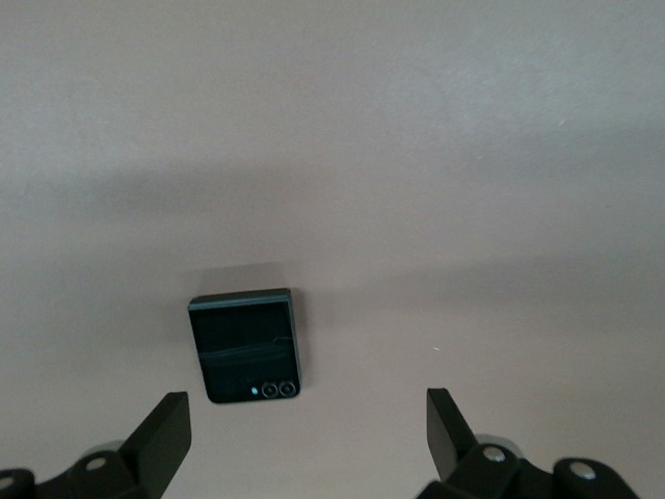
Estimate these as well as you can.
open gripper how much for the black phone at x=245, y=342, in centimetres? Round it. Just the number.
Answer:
7
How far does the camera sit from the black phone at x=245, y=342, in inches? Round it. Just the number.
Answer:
11
